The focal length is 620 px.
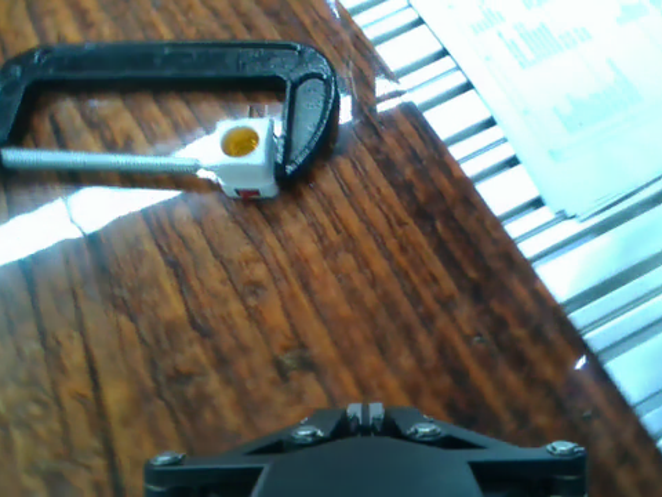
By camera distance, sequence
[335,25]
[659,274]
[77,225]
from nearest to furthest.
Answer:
[659,274] < [77,225] < [335,25]

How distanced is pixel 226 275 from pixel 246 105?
0.152 meters

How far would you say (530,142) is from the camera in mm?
483

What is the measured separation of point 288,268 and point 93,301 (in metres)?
0.145

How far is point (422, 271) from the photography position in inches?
17.82

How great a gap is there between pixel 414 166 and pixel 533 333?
0.518 feet

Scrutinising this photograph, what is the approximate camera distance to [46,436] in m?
0.438

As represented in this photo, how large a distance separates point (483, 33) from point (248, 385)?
1.148 ft

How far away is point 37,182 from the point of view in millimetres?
523

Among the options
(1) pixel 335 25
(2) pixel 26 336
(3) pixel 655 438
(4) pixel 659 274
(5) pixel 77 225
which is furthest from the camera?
(1) pixel 335 25

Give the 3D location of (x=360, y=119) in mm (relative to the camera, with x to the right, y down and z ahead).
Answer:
(24, -106, 511)

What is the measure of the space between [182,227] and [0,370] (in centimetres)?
15.9

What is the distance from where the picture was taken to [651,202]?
45.3 centimetres

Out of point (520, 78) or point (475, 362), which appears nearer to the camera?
point (475, 362)

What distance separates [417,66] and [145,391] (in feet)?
1.094

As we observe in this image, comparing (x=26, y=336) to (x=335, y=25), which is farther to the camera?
(x=335, y=25)

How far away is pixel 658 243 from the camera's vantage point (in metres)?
0.440

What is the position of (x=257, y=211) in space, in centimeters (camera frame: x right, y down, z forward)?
(-5.7, -2.8, 48.9)

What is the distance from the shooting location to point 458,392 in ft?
1.361

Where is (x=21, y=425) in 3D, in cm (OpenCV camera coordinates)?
(-20.9, 12.0, 44.4)

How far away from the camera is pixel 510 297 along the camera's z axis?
436 mm

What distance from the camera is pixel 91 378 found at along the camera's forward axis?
17.75 inches

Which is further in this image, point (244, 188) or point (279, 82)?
point (279, 82)
